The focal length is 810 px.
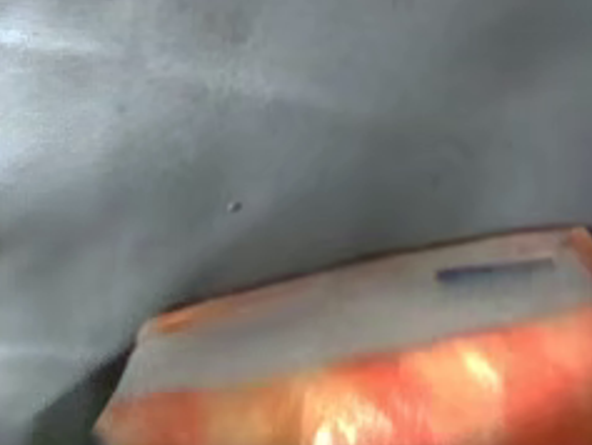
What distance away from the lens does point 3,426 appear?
0.10m

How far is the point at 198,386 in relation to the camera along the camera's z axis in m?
0.08

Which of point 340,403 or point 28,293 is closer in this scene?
point 340,403

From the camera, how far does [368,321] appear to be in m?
0.08

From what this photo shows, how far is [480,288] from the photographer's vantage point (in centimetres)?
8.4

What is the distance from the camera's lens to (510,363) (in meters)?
0.07

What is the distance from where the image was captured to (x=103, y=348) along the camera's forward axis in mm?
100

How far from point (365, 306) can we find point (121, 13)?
1.57 inches

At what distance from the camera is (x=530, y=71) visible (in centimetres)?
8.5

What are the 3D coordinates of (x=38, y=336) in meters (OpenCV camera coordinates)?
(-0.031, 0.014, 0.100)

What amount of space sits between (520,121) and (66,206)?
52mm

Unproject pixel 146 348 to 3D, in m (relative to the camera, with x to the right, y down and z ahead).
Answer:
(-0.016, 0.014, 0.090)

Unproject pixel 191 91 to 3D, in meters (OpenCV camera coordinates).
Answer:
(-0.011, -0.014, 0.089)

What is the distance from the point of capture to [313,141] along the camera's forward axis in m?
0.09

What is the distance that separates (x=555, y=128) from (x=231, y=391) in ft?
0.14

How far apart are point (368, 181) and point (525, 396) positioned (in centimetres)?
3.0

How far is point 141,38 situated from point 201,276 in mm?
27

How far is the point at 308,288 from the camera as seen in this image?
9.2 cm

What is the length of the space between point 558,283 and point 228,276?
37 millimetres
